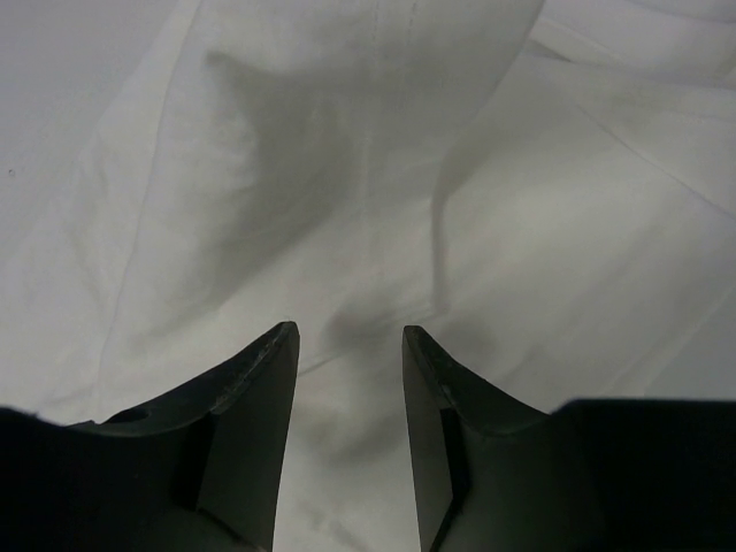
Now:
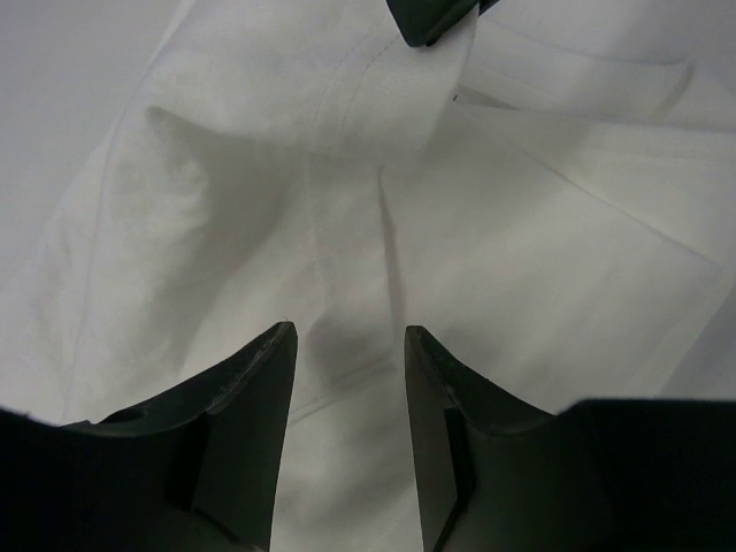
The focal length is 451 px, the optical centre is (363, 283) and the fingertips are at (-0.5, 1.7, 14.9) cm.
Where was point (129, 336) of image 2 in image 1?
[174, 281]
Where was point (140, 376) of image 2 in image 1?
[182, 315]
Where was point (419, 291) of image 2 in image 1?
[461, 263]
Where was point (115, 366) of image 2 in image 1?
[160, 306]
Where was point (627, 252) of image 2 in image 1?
[667, 216]
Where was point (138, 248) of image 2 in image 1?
[186, 200]
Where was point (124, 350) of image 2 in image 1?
[169, 292]
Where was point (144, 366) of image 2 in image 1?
[187, 307]
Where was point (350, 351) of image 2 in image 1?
[388, 317]
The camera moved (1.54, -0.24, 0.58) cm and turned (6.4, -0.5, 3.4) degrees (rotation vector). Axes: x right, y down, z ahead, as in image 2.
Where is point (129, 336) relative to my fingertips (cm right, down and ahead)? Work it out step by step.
In image 1: (174, 281)
Lens distortion: small
With the camera's turn undone = (174, 281) rotated by (-6.4, 0.5, -3.4) degrees = (179, 343)
Disparity in x = 179 - 129 = 50 px
Pixels from centre = 179 - 363 = -184 px
Depth = (focal length * move right - pixels from centre * move ahead) / disparity = (451 * 1.54 - (-184) * 0.58) / 50 = (694.54 - (-106.72)) / 50 = 801.26 / 50 = 16.0 cm
Right of the camera = (x - centre x) * depth / focal length = (129 - 363) * 16.0 / 451 = -8.3 cm
Down from the camera = (y - centre y) * depth / focal length = (336 - 283) * 16.0 / 451 = 1.9 cm
Offset = (right, down, depth) - fingertips = (-8.3, 1.9, 16.0) - (-0.5, 1.7, 14.9) = (-7.8, 0.2, 1.1) cm
Between the fingers? no
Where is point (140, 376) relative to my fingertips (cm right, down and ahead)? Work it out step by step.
In image 1: (182, 315)
Lens distortion: small
With the camera's turn undone = (182, 315) rotated by (-6.4, 0.5, -3.4) degrees = (188, 377)
Disparity in x = 188 - 140 = 48 px
Pixels from centre = 188 - 363 = -175 px
Depth = (focal length * move right - pixels from centre * move ahead) / disparity = (451 * 1.54 - (-175) * 0.58) / 48 = (694.54 - (-101.5)) / 48 = 796.04 / 48 = 16.6 cm
Right of the camera = (x - centre x) * depth / focal length = (140 - 363) * 16.6 / 451 = -8.2 cm
Down from the camera = (y - centre y) * depth / focal length = (376 - 283) * 16.6 / 451 = 3.4 cm
Offset = (right, down, depth) - fingertips = (-8.2, 3.4, 16.6) - (-0.5, 1.7, 14.9) = (-7.7, 1.7, 1.7) cm
Between the fingers? no
